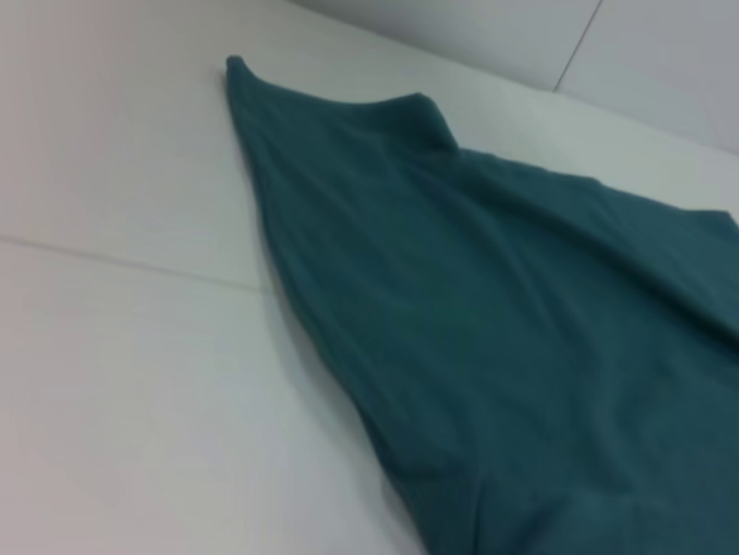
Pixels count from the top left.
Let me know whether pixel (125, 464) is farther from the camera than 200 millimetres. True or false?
true

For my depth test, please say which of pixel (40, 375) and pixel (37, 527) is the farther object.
pixel (40, 375)

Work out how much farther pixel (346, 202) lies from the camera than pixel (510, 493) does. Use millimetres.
198 millimetres

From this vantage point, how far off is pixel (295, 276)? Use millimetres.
368 millimetres

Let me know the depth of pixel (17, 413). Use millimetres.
245 millimetres

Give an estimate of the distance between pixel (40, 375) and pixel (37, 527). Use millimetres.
62 millimetres

